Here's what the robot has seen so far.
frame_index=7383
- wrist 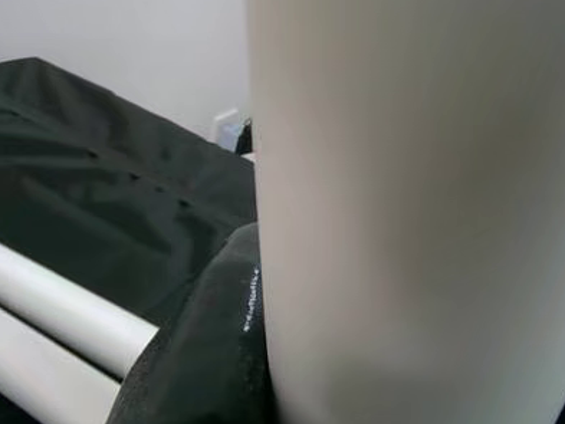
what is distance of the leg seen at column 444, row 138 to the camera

5.0 centimeters

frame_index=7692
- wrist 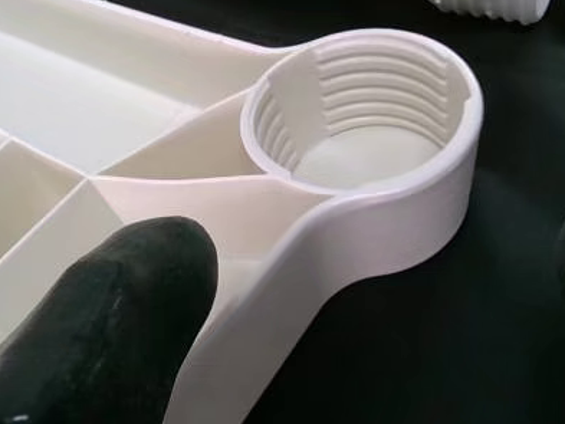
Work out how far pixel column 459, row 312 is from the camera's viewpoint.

13.4 centimeters

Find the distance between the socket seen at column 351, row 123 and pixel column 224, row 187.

5.0 centimeters

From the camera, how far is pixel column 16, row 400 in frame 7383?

32.1 centimeters

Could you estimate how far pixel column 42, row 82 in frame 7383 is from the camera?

64.8 centimeters

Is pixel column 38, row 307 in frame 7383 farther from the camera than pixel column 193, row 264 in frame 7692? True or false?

true

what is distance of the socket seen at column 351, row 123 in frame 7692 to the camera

16.3 centimeters

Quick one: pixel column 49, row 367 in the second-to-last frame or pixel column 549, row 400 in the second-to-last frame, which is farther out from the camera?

pixel column 49, row 367 in the second-to-last frame

